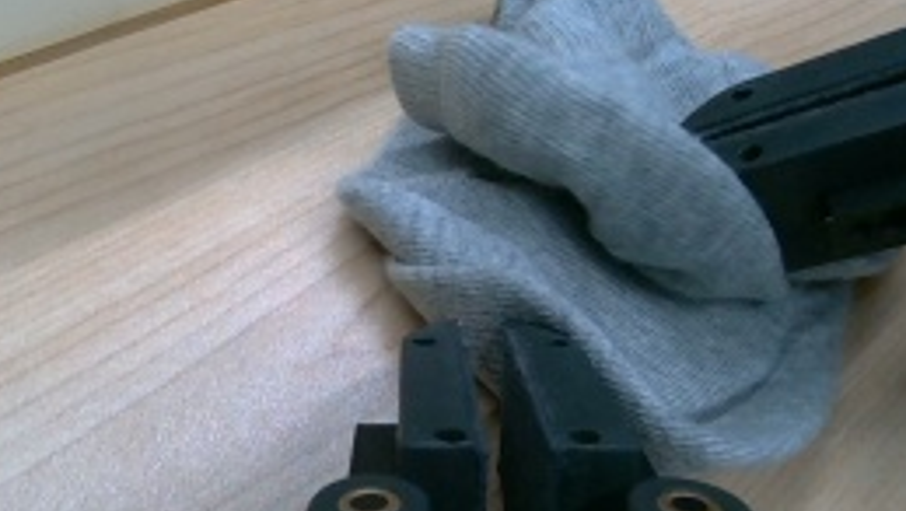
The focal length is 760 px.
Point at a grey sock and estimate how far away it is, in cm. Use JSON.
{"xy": [596, 201], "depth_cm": 10.0}
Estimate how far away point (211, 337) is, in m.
0.12
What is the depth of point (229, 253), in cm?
12.6
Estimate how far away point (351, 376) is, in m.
0.12
